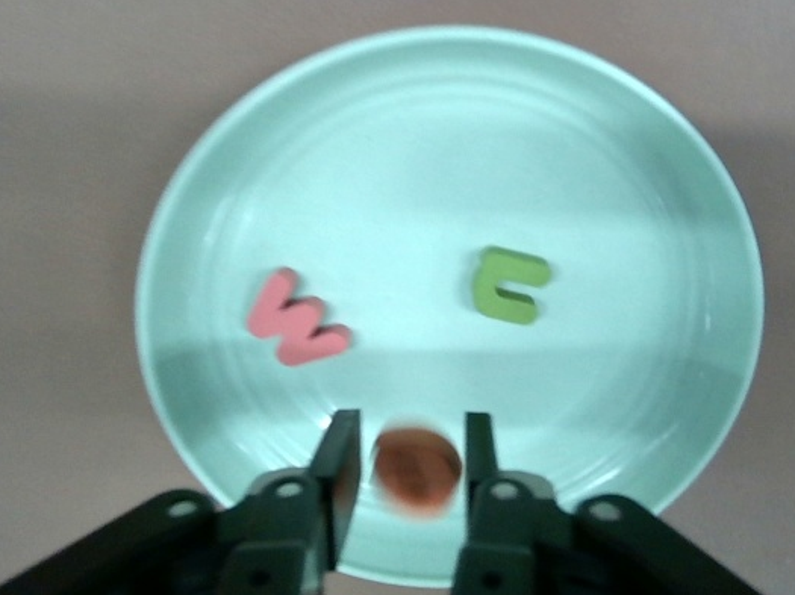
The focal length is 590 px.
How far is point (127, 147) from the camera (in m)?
0.189
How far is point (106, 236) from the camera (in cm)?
19.9
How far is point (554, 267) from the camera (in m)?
0.204
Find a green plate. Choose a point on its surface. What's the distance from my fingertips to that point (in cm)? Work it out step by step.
Where the fingertips would meet: pixel (414, 448), depth ~ 16.4 cm
Green plate: pixel (400, 153), depth ~ 18.9 cm
Ahead = object depth - fingertip depth = 18.9 - 16.4 = 2.5 cm
Right of the fingertips ~ -0.6 cm
Down from the fingertips ~ -8.6 cm
Total distance = sqrt(ahead**2 + right**2 + down**2) = sqrt(2.5**2 + (-0.6)**2 + (-8.6)**2) = 9.0 cm
